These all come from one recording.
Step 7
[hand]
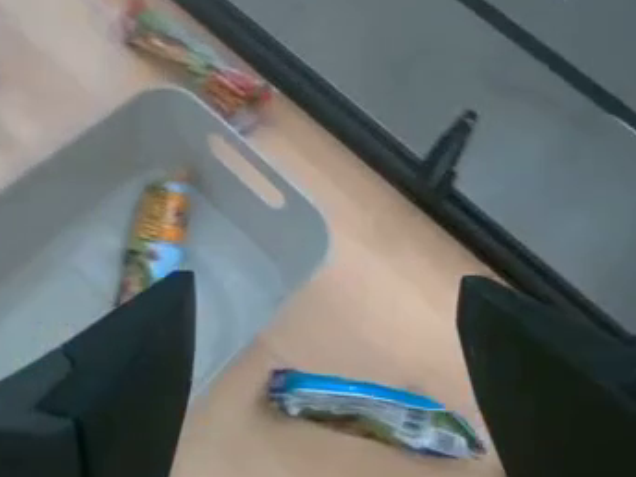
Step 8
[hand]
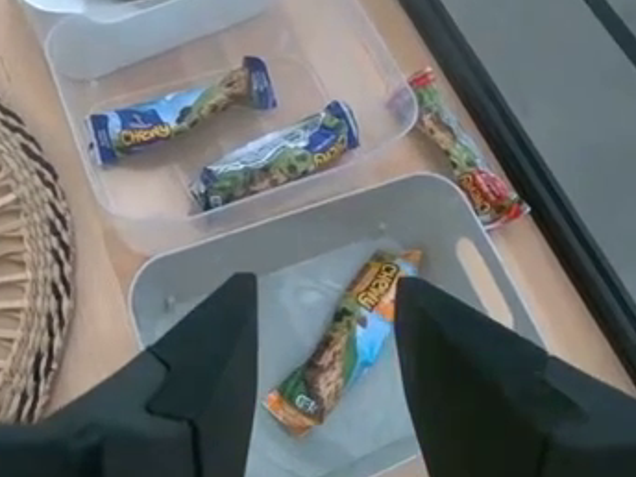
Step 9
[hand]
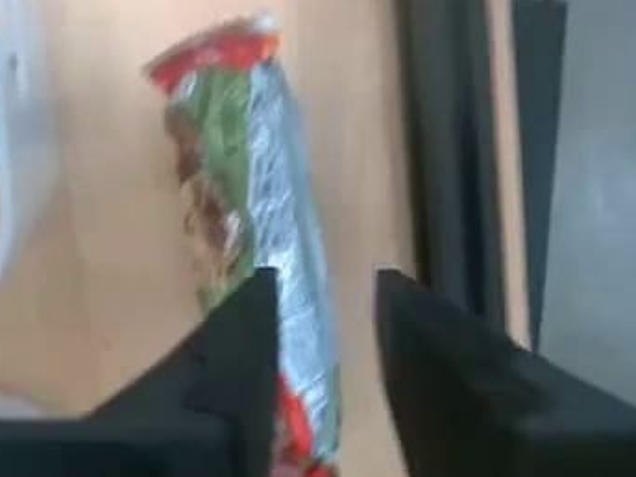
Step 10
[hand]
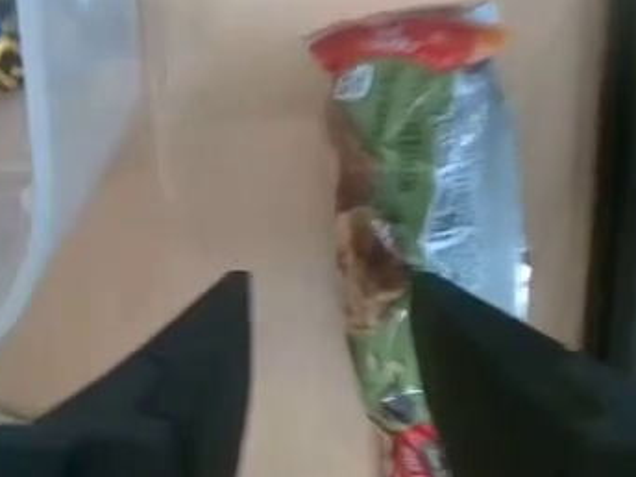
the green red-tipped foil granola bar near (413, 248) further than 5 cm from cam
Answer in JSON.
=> {"result": true}
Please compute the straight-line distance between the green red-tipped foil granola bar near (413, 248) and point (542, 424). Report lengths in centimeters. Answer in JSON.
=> {"result_cm": 5.6}
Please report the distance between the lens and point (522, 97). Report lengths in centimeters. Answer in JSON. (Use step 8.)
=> {"result_cm": 157.1}
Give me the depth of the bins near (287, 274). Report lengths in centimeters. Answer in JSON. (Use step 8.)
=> {"result_cm": 38.5}
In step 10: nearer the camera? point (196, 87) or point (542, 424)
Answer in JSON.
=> {"result": "point (542, 424)"}
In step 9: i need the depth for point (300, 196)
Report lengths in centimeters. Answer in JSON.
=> {"result_cm": 15.4}
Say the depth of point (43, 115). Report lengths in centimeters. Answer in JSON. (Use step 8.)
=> {"result_cm": 39.3}
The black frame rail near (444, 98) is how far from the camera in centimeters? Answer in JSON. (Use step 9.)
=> {"result_cm": 16.3}
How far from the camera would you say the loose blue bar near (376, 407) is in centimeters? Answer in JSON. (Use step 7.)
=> {"result_cm": 34.1}
